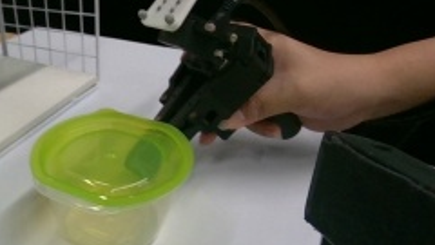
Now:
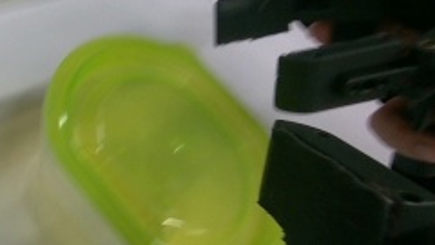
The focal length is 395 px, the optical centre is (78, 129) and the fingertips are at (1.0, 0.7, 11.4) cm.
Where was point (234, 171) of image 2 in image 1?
[152, 151]
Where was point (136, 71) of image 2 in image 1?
[79, 132]
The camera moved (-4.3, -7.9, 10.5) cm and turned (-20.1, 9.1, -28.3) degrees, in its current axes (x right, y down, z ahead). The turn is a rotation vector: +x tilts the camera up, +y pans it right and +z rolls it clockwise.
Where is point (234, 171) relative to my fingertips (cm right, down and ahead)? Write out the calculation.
Match in image 1: (152, 151)
Lens distortion: small
Corrected for the turn = (152, 151) rotated by (20.1, -9.1, 28.3) degrees = (106, 33)
Parallax in y = 33 − 171 = -138 px
Pixels from centre = 33 − 129 = -96 px
Depth = (focal length × move down − pixels from centre × move ahead) / parallax = (395 × (-7.9) − (-96) × 10.5) / (-138) = (-3120.5 − (-1008)) / (-138) = -2112.5 / (-138) = 15.3 cm
Right of the camera = (x − centre x) × depth / focal length = (234 − 78) × 15.3 / 395 = 6.0 cm
Down from the camera = (y − centre y) × depth / focal length = (171 − 129) × 15.3 / 395 = 1.6 cm
From the fingertips = (right, down, depth) − fingertips = (6.0, 1.6, 15.3) − (1.0, 0.7, 11.4) = (5.0, 0.9, 3.9) cm
Would the fingertips close on that exact spot? no
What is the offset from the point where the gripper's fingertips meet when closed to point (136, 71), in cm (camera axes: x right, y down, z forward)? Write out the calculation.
Match in image 1: (79, 132)
Lens distortion: small
Corrected for the turn = (79, 132) rotated by (20.1, -9.1, 28.3) degrees = (50, -23)
Parallax in y = -23 − 71 = -94 px
Pixels from centre = -23 − 129 = -152 px
Depth = (focal length × move down − pixels from centre × move ahead) / parallax = (395 × (-7.9) − (-152) × 10.5) / (-94) = (-3120.5 − (-1596)) / (-94) = -1524.5 / (-94) = 16.2 cm
Right of the camera = (x − centre x) × depth / focal length = (136 − 78) × 16.2 / 395 = 2.4 cm
Down from the camera = (y − centre y) × depth / focal length = (71 − 129) × 16.2 / 395 = -2.4 cm
From the fingertips = (right, down, depth) − fingertips = (2.4, -2.4, 16.2) − (1.0, 0.7, 11.4) = (1.4, -3.1, 4.8) cm
Would the fingertips close on that exact spot? no
